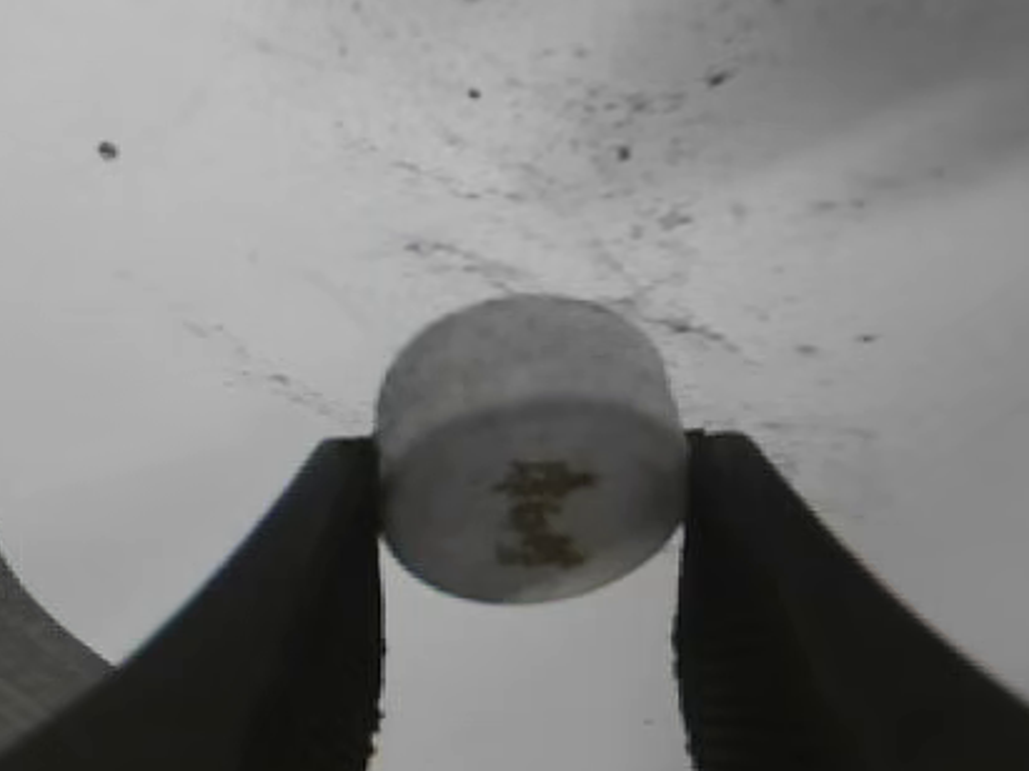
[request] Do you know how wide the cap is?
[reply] 1.1 inches
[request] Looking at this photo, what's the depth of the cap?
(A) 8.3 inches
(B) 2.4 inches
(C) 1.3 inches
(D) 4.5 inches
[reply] (D)
